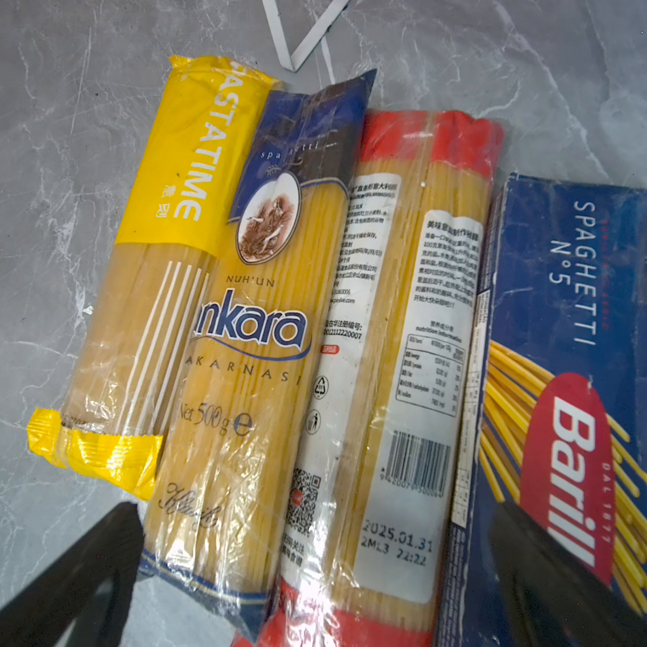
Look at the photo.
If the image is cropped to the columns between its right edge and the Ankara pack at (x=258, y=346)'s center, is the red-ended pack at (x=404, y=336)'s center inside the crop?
yes
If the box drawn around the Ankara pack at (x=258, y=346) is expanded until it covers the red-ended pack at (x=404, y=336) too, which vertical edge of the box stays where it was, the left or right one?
left
